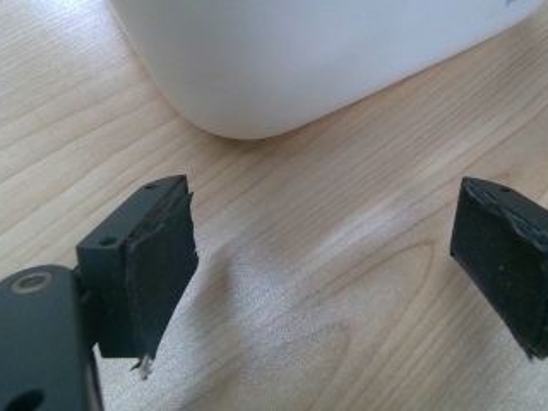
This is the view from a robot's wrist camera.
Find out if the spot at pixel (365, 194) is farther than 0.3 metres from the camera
Nope.
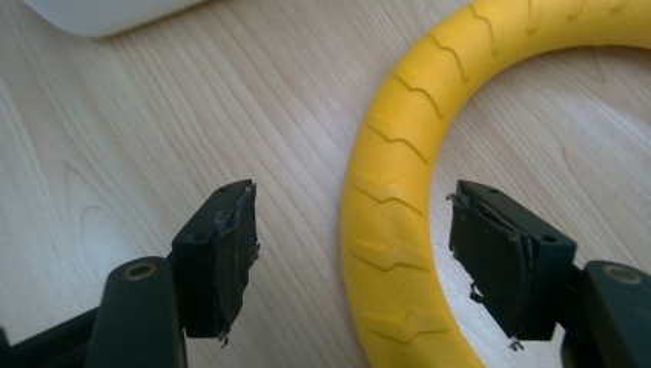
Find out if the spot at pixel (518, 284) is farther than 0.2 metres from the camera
Nope.
